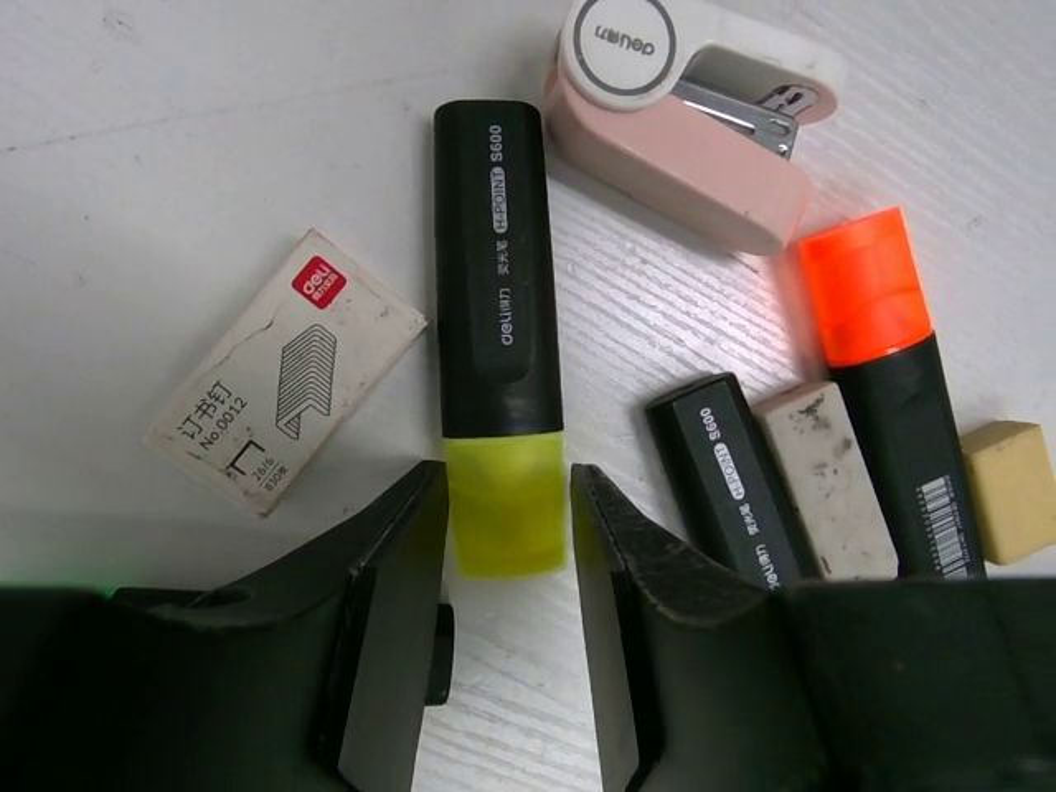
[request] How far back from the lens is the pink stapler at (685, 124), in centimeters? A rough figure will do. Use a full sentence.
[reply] The pink stapler at (685, 124) appears at a camera distance of 13 cm.
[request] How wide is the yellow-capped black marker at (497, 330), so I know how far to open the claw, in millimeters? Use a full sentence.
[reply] To fit around the yellow-capped black marker at (497, 330), the fingers should spread 26 mm.
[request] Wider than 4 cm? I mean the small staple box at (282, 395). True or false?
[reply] false
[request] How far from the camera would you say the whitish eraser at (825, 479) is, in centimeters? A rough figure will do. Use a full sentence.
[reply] The camera is separated from the whitish eraser at (825, 479) by 16 cm.
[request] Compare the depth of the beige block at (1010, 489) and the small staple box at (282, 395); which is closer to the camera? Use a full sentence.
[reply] Looking at the beige block at (1010, 489) and the small staple box at (282, 395), the camera sits closer to the small staple box.
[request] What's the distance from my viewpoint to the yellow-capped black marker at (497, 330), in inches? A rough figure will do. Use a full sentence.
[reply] Along the camera's viewing axis, the yellow-capped black marker at (497, 330) is 5 in out.
